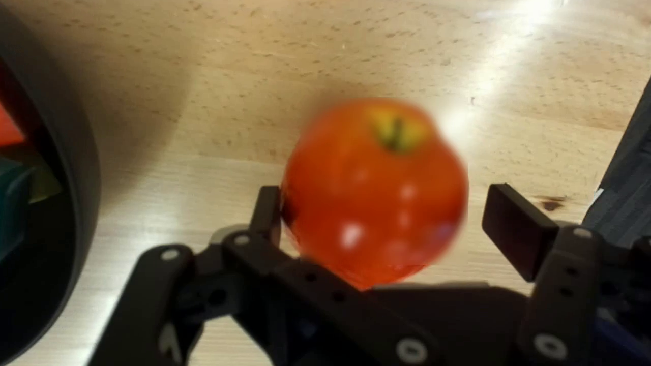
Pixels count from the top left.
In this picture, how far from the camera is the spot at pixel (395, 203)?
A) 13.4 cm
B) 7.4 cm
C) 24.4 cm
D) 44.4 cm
A
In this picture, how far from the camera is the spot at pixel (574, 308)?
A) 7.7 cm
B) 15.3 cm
A
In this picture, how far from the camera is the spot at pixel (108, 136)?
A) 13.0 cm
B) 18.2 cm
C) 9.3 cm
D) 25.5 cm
B
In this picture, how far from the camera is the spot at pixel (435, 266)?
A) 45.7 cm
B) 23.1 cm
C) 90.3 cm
B
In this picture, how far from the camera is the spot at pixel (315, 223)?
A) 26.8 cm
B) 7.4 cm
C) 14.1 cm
C
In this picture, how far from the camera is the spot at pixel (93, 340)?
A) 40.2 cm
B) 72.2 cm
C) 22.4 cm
C
